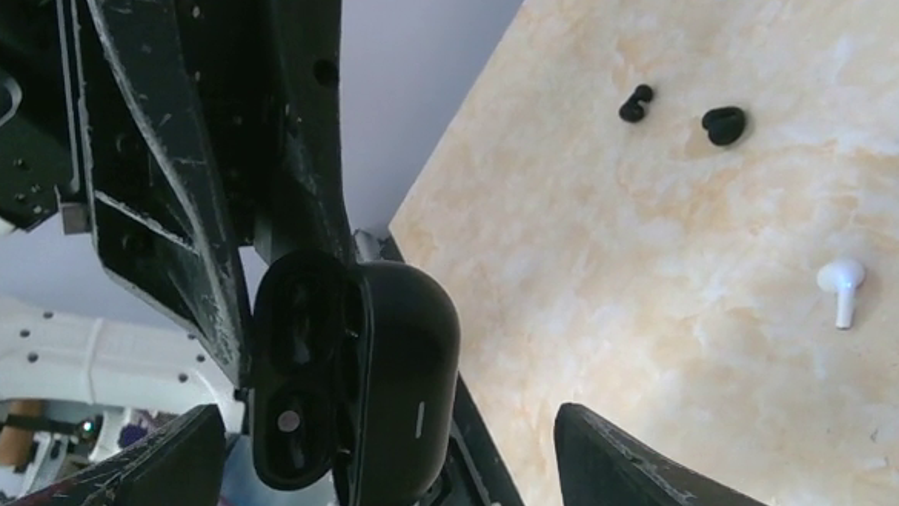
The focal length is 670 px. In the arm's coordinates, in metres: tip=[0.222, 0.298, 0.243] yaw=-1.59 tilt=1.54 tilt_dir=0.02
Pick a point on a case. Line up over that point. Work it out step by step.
Case: pixel (358, 386)
Where the gripper would land: (389, 417)
Offset right in the picture ≈ 0.002 m
Offset up in the picture ≈ 0.004 m
Picture right, in the arm's axes = (cos(yaw), sin(yaw)) = (cos(-1.59), sin(-1.59)) = (-0.019, -1.000)
Picture up, in the arm's axes = (-sin(yaw), cos(yaw)) = (1.000, -0.019)
Move = offset right · picture right + offset up · picture up = 0.002 · (-0.019, -1.000) + 0.004 · (1.000, -0.019) = (0.004, -0.002) m
Goal = tip + move = (0.222, 0.298) + (0.004, -0.002) = (0.226, 0.296) m
Distance to move = √(0.004² + (-0.002)²) = 0.004 m
Lined up already (within 0.02 m)? 0.004 < 0.02, so yes
